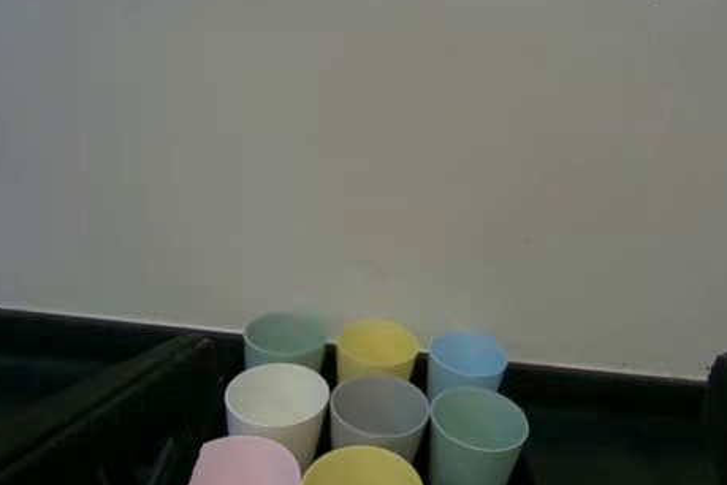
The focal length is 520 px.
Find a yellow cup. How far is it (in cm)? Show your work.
Location: (358, 474)
Opposite edges: (306, 473), (417, 473)
Size in the image = 417 - 306 = 111 px
Actual size ~ 6.9 cm
Distance from the camera = focal length * actual size / size in the image = 520 * 6.9 / 111 = 32.3 cm
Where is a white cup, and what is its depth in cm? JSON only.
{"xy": [277, 392], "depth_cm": 40.6}
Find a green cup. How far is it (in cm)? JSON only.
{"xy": [479, 420], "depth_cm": 42.6}
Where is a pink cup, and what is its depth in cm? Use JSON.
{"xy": [246, 466], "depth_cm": 32.8}
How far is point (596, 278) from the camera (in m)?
0.541
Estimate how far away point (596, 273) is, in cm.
53.9
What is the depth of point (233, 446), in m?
0.328
